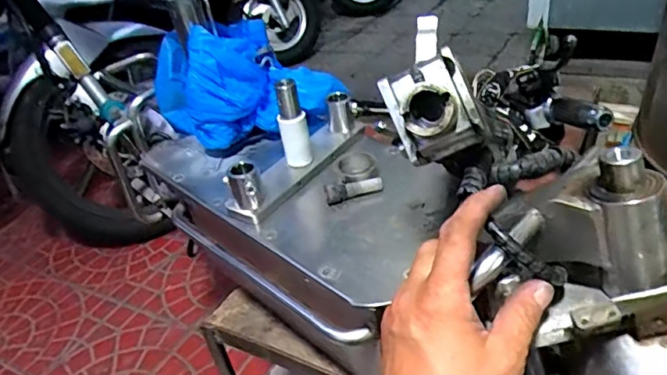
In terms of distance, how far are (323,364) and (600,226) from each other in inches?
14.72

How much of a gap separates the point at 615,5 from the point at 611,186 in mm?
1333

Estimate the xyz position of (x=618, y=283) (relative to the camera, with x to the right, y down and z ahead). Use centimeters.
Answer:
(19.0, 6.4, 35.7)

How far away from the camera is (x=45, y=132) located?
1616 millimetres

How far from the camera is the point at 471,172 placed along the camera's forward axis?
15.76 inches

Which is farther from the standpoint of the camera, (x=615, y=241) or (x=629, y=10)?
(x=629, y=10)

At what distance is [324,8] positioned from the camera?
2727 mm

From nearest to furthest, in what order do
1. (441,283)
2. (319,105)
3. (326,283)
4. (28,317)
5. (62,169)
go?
(441,283)
(326,283)
(319,105)
(28,317)
(62,169)

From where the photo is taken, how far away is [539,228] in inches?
14.72

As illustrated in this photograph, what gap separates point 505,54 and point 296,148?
168.8 centimetres

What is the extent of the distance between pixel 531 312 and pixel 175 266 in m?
1.211

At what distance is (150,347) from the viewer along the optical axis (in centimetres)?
120.5

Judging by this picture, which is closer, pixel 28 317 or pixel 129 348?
pixel 129 348

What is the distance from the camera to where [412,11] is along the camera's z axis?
2.751 metres

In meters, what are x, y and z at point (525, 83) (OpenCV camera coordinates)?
(0.278, -0.151, 0.775)

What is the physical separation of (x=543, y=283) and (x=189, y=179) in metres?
0.457

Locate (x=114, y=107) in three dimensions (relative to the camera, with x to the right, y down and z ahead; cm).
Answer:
(-34.9, -12.8, 85.2)

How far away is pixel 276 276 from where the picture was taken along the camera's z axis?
773mm

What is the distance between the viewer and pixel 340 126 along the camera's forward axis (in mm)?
686

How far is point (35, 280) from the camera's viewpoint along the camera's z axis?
1579 mm

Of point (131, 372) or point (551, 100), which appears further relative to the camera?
point (131, 372)

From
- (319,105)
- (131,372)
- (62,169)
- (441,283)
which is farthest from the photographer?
(62,169)

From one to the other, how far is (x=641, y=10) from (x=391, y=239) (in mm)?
1280
